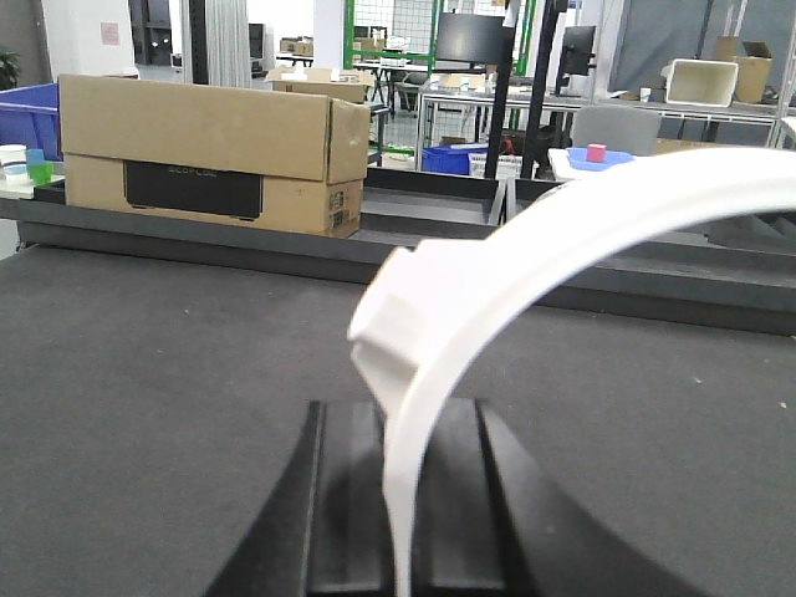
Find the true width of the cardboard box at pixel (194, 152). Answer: 21.6 centimeters
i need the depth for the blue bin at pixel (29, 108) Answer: 160.9 centimeters
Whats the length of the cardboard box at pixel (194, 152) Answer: 51.1 centimeters
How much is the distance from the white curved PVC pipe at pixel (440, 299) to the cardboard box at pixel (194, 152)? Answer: 98.8 centimeters
